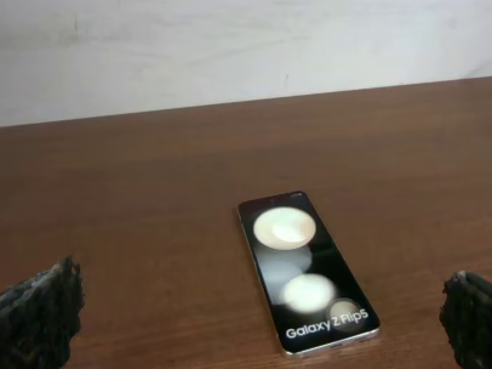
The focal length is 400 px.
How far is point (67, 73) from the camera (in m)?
0.563
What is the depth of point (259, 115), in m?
0.577
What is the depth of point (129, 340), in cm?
27.3
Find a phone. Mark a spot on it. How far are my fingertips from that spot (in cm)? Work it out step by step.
Where the fingertips would meet: at (266, 290), depth: about 9.5 cm
Phone: at (325, 318), depth: about 27.4 cm
Ahead = object depth - fingertip depth = 27.4 - 9.5 = 17.9 cm
Right of the fingertips: about 3.9 cm
Down from the fingertips: about 8.3 cm
Distance = sqrt(ahead^2 + right^2 + down^2) = sqrt(17.9^2 + 3.9^2 + 8.3^2) = 20.1 cm
